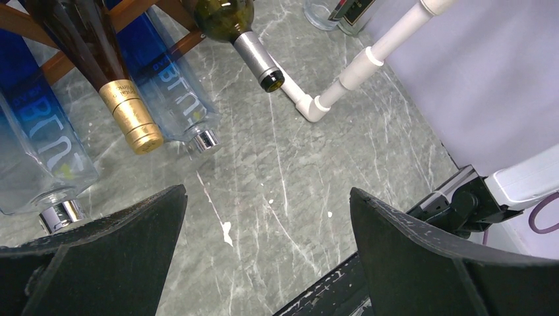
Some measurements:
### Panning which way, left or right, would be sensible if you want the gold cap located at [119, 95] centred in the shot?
Left.

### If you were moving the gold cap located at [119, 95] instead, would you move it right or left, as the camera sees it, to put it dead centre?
Right.

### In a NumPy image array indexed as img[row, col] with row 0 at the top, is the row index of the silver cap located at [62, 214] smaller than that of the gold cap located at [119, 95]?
No.

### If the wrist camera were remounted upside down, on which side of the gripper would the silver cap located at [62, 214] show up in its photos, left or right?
Right.

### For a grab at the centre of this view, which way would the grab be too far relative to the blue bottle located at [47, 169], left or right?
Right.

